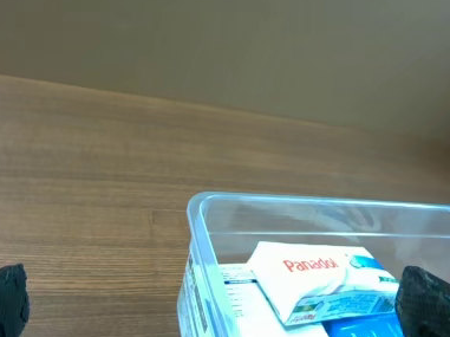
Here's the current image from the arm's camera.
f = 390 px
Is the container near (x=424, y=235) to the gripper's left or to its right?
=> For the container near (x=424, y=235), it's right.
Robot, how far forward along the tool axis is the container near (x=424, y=235) from your fingertips?
=> 8.3 in ahead.
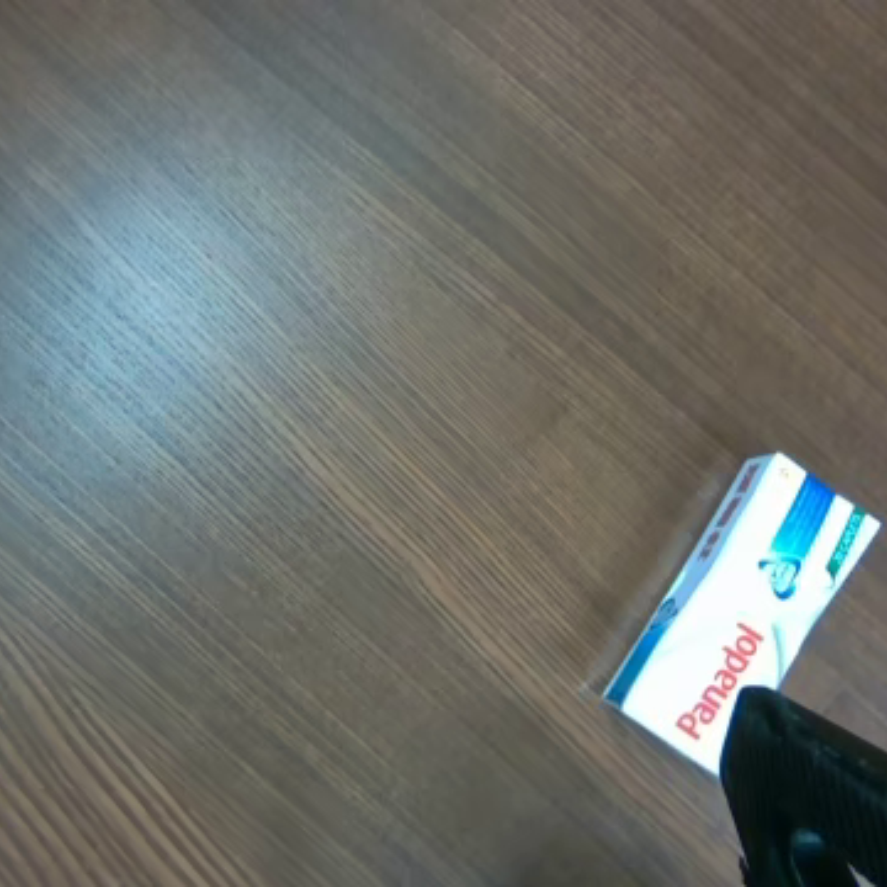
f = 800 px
Is the white Panadol box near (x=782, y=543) to the gripper's left or to its right?
=> For the white Panadol box, it's right.
Robot, how far forward along the tool axis is the white Panadol box from your fingertips?
=> 7.5 in ahead.
